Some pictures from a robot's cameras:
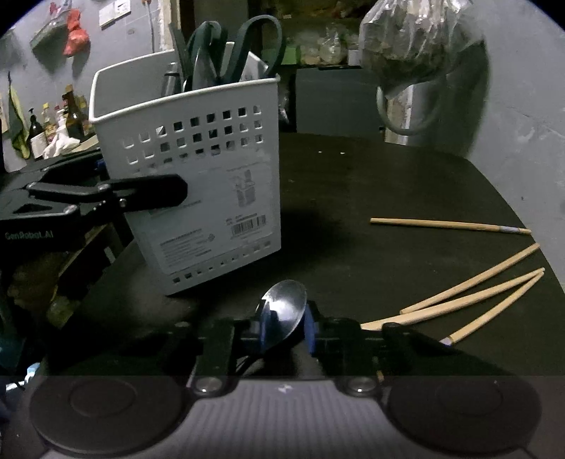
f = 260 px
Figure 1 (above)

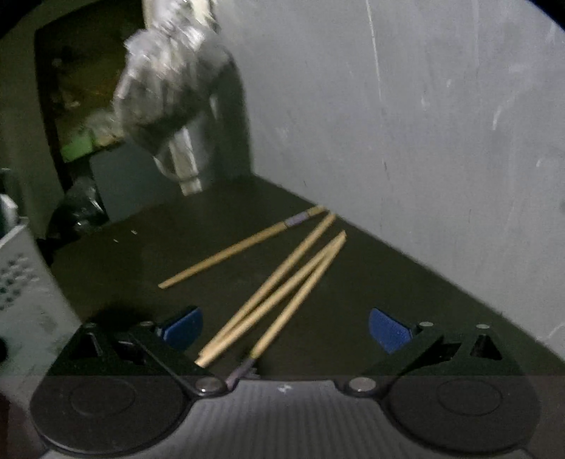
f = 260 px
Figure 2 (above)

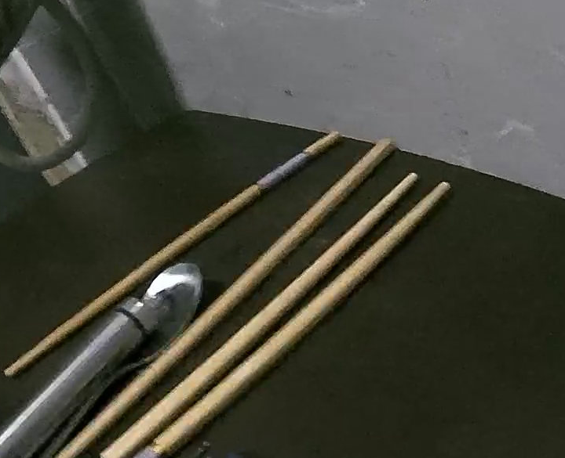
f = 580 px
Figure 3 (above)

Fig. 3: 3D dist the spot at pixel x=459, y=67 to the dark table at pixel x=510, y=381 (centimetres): 14.4
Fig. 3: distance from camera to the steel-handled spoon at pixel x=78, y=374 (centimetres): 21.9
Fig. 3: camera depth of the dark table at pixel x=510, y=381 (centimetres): 16.2
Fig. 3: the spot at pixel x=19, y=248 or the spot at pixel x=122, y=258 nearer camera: spot at pixel x=122, y=258
